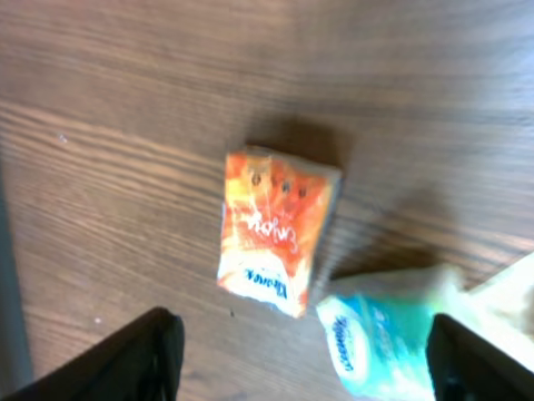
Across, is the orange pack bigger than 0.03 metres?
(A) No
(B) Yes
B
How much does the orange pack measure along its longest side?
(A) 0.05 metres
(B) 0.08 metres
B
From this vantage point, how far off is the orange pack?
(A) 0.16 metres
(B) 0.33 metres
A
